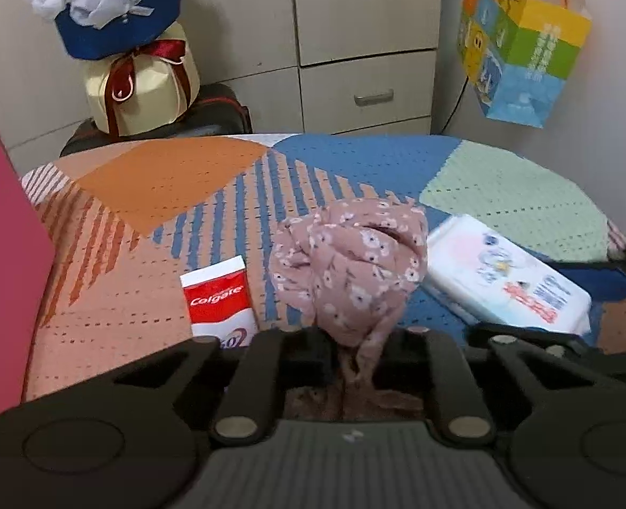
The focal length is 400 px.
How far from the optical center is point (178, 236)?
0.730 feet

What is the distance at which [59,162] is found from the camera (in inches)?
12.17

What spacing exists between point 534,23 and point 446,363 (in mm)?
495

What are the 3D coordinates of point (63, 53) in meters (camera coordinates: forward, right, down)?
(0.592, -0.501, -0.373)

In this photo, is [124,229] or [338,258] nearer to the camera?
[338,258]

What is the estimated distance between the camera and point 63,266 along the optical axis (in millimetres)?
208

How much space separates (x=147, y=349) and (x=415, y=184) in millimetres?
186

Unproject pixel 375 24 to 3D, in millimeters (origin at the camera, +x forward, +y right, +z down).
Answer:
(751, 129, -495)

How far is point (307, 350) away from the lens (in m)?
0.107

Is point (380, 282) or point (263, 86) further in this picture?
point (263, 86)

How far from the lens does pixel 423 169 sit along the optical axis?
26.1cm

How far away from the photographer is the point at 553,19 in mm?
368

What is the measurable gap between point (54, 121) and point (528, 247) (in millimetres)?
873

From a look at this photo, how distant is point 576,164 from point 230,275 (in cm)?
56.7

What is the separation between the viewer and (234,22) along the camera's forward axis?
67.1cm

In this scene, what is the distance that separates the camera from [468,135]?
85.8 cm

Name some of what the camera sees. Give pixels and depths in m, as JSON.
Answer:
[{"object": "toothpaste box", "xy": [218, 304], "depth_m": 0.174}]

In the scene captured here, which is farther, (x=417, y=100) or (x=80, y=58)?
(x=417, y=100)
